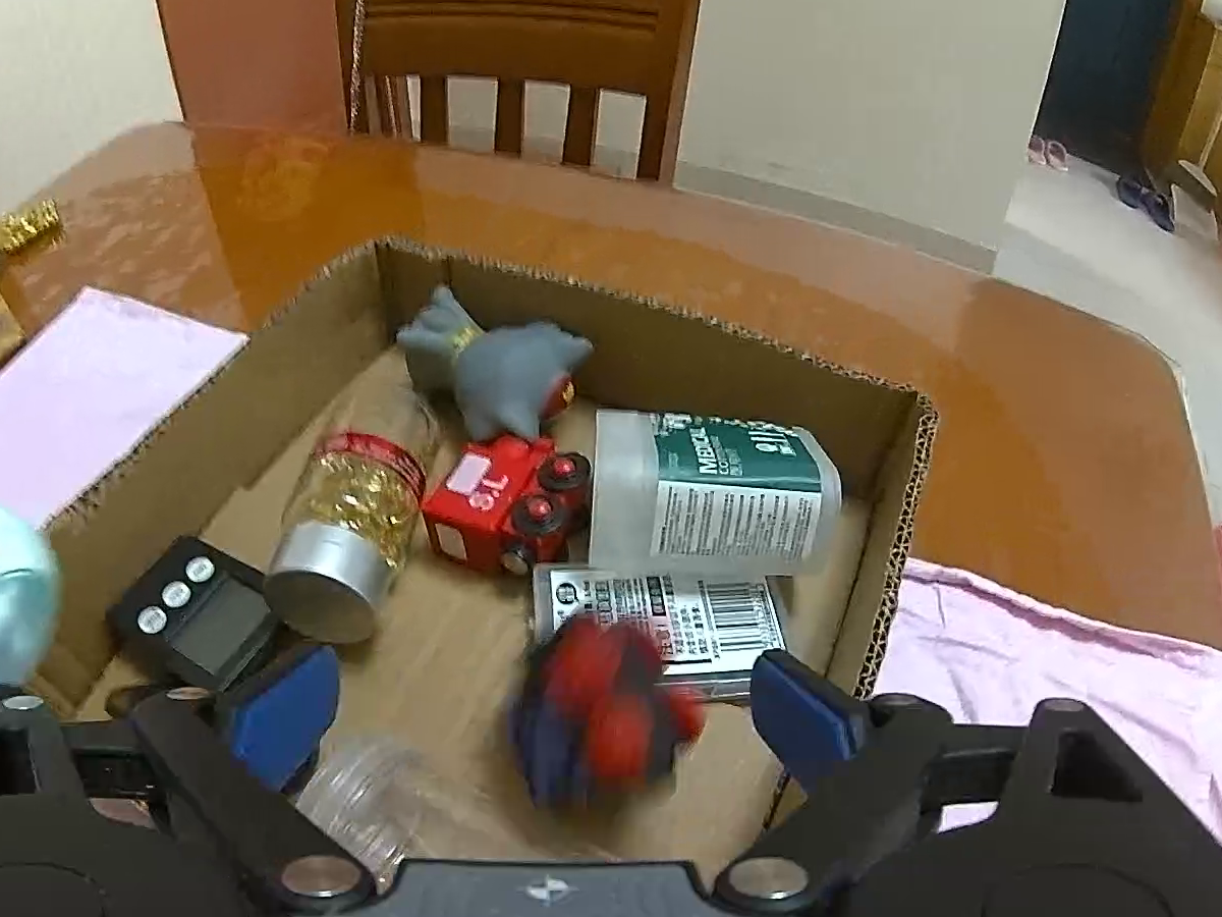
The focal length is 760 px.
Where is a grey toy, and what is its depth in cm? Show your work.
Position in the image: (507, 377)
Endpoints: (399, 333), (567, 404)
Span in the image = √((567 − 399)² + (404 − 333)²) = 182 px
Physical span ≈ 7.6 cm
Depth = focal length × physical span / span in the image = 760 × 7.6 / 182 = 31.7 cm
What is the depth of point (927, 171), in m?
1.693
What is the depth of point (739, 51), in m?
1.674
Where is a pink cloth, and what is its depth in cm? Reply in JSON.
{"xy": [970, 644], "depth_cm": 26.7}
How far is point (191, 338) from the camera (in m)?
0.399
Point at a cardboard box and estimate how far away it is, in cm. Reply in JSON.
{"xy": [433, 681], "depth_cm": 25.3}
